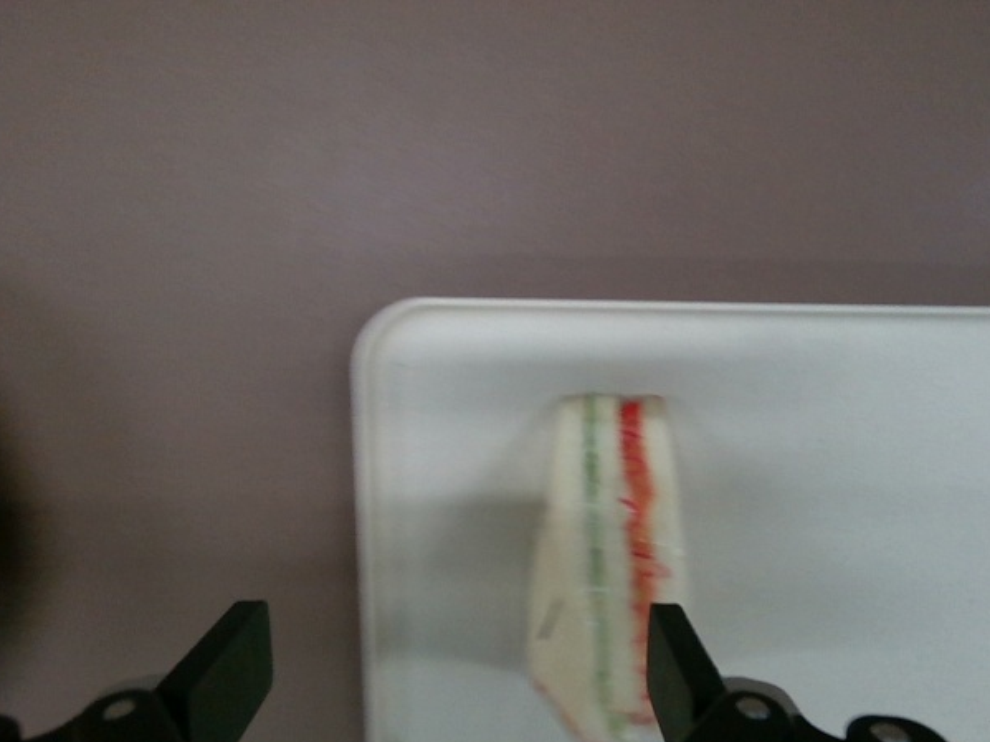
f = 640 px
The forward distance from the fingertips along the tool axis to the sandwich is 3.9 inches.
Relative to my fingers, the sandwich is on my right.
